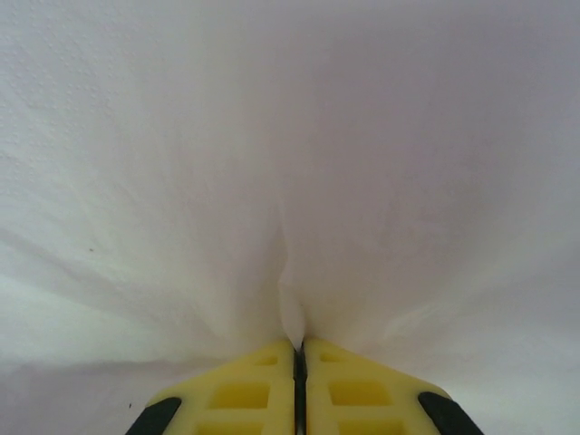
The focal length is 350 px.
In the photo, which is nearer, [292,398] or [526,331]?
[292,398]

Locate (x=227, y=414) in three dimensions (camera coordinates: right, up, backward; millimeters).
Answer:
(-11, -33, -59)

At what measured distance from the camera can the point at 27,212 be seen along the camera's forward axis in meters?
0.077

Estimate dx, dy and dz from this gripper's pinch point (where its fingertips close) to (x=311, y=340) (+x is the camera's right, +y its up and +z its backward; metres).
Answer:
(0.003, 0.006, 0.006)

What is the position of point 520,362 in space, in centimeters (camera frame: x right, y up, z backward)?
(5.8, -3.7, -8.9)

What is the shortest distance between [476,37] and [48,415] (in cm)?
12.7

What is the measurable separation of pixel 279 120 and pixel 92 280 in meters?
0.055

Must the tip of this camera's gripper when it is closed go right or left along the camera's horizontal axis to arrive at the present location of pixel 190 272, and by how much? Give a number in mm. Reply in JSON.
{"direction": "left", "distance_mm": 25}

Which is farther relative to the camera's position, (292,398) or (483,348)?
(483,348)

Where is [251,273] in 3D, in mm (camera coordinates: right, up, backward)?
(-9, -12, -80)

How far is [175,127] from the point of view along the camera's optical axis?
0.075 metres

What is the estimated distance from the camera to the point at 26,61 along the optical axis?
0.241ft

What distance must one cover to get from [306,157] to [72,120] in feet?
0.167

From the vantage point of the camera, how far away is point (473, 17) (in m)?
0.071

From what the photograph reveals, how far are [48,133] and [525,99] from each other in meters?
0.103

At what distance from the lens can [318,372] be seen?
2.81 inches

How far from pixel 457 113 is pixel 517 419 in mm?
80

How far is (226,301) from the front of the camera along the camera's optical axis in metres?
0.080

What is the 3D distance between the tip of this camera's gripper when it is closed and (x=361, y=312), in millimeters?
21

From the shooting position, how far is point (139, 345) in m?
0.081

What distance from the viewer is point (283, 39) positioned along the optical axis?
0.238 ft

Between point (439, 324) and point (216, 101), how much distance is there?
0.073 meters

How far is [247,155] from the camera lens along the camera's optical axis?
76mm
